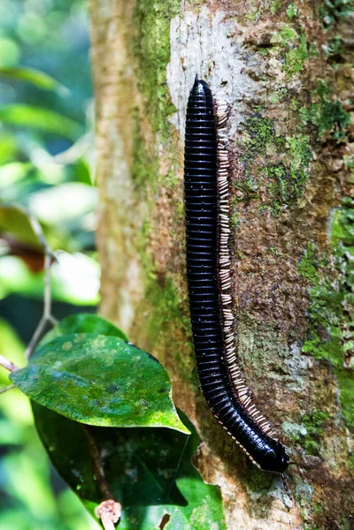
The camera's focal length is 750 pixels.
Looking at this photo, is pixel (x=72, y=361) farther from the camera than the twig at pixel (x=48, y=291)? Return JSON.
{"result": false}
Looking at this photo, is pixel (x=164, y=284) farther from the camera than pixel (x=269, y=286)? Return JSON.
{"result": true}
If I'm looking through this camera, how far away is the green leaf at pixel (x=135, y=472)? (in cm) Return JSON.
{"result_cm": 25.0}
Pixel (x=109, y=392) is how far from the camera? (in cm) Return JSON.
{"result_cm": 22.5}
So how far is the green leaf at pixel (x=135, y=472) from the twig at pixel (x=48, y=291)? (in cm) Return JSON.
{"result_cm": 8.8}
